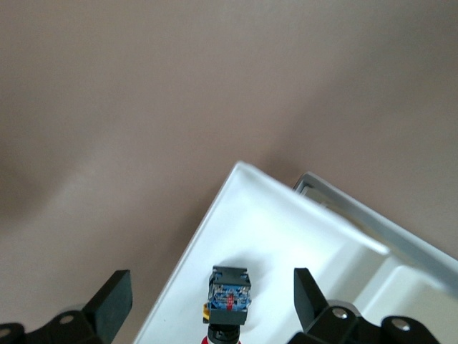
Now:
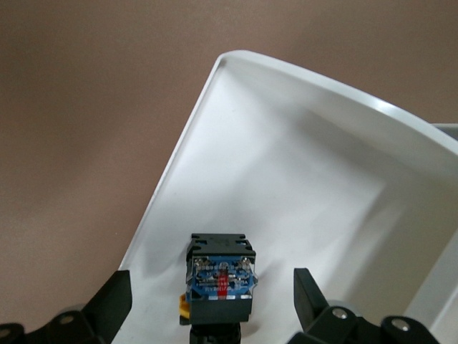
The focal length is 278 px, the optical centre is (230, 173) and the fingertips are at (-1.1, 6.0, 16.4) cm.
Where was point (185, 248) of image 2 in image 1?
[208, 275]
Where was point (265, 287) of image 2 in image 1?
[256, 304]
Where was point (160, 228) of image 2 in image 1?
[195, 262]
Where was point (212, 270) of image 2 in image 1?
[224, 293]
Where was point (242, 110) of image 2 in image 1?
[249, 196]
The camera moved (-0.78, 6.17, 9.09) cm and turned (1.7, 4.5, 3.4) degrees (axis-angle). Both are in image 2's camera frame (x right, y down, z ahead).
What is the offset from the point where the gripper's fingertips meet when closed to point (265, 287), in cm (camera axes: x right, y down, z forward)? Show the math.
Same point in image 1: (256, 304)
Lens distortion: small, but there's too little parallax to triangulate reliably
Depth by eye: about 17.6 cm
Right of the camera = (x - centre x) * depth / focal length = (265 - 230) * 17.6 / 278 = 2.2 cm
Down from the camera = (y - centre y) * depth / focal length = (287 - 173) * 17.6 / 278 = 7.2 cm
From the fingertips = (right, down, depth) - fingertips = (2.2, 7.2, 17.6) - (-1.1, 6.0, 16.4) = (3.3, 1.2, 1.2) cm
Would closing now pinch that exact spot? maybe
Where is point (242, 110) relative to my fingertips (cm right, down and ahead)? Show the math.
Same point in image 1: (249, 196)
Lens distortion: small
Without the rotation = (249, 196) rotated by (-1.7, -4.5, -3.4) degrees = (229, 204)
Shift in y = 204 - 110 = 94 px
Pixels from centre = 204 - 173 = 31 px
Depth = (focal length * move down - pixels from centre * move ahead) / shift = (278 * 6.17 - 31 * 9.09) / 94 = (1715.26 - 281.79) / 94 = 1433.47 / 94 = 15.2 cm
Right of the camera = (x - centre x) * depth / focal length = (242 - 230) * 15.2 / 278 = 0.7 cm
Down from the camera = (y - centre y) * depth / focal length = (110 - 173) * 15.2 / 278 = -3.4 cm
From the fingertips = (right, down, depth) - fingertips = (0.7, -3.4, 15.2) - (-1.1, 6.0, 16.4) = (1.8, -9.4, -1.2) cm
Would closing now pinch that exact spot? no
